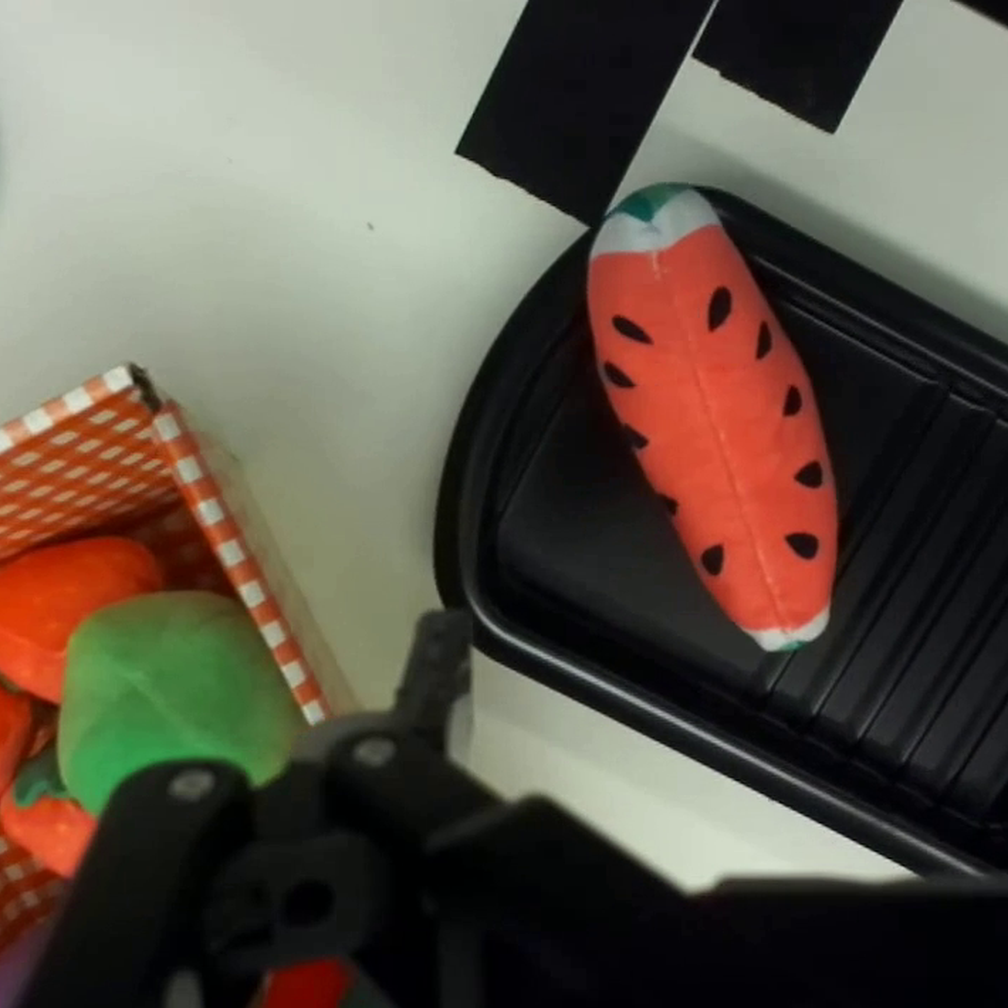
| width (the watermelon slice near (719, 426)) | 5.3 cm. |
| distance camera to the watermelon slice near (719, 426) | 27.9 cm. |
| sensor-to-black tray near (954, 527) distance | 33.2 cm. |
